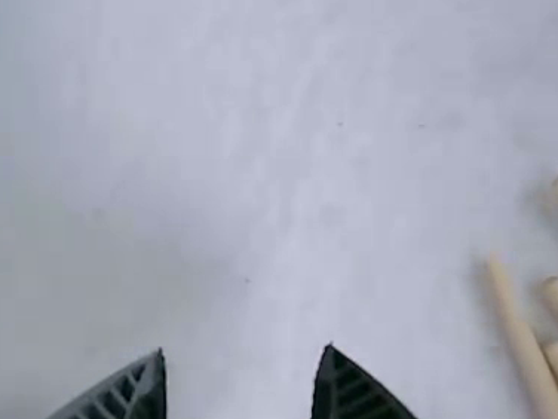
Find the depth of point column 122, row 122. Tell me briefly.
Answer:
About 18.1 cm from the camera.
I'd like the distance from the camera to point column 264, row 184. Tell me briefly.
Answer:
Roughly 17.5 cm.
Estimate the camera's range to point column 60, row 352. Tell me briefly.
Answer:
That's 17.1 cm.
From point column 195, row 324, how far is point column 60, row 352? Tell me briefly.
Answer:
Just about 3.7 cm.
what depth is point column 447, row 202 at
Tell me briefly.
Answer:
Around 17.1 cm.
